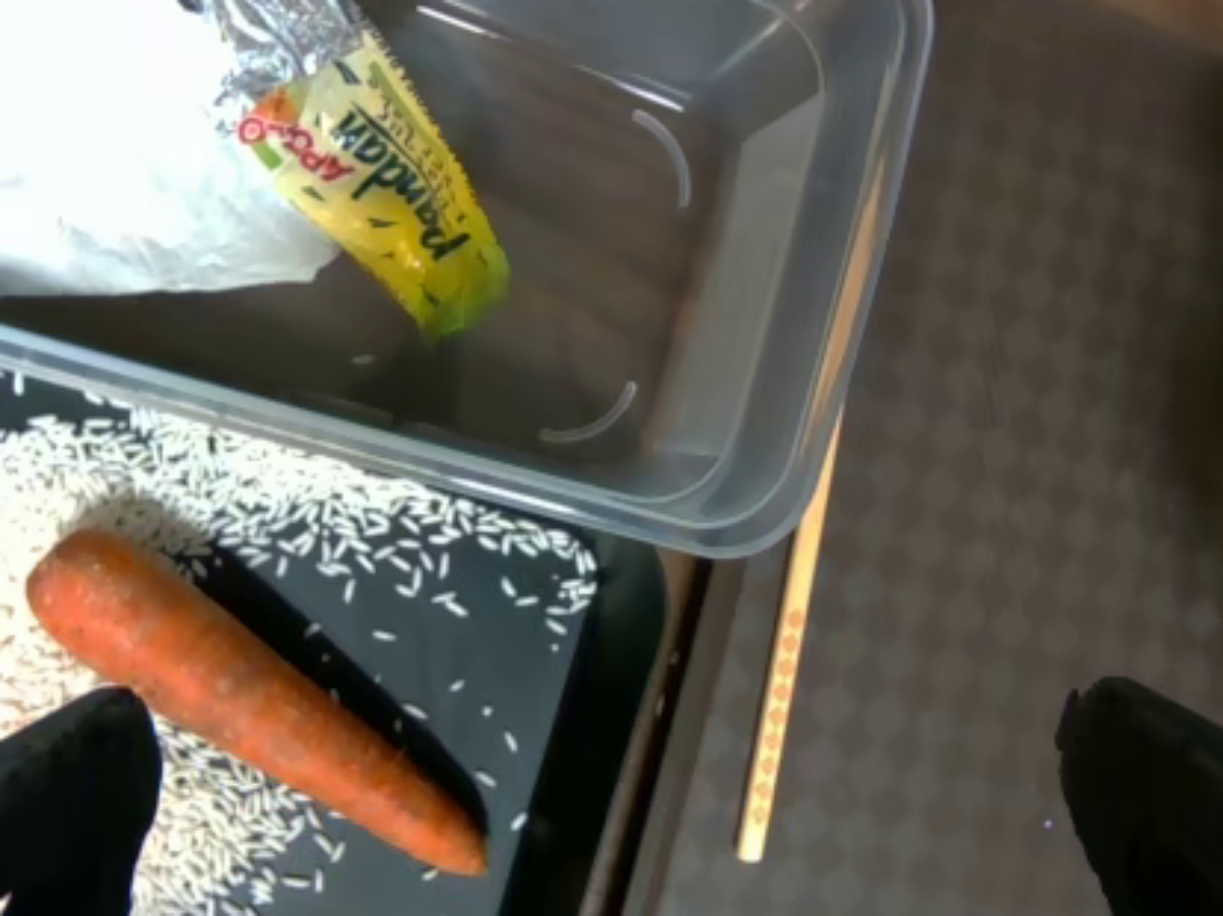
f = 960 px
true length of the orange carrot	13 centimetres
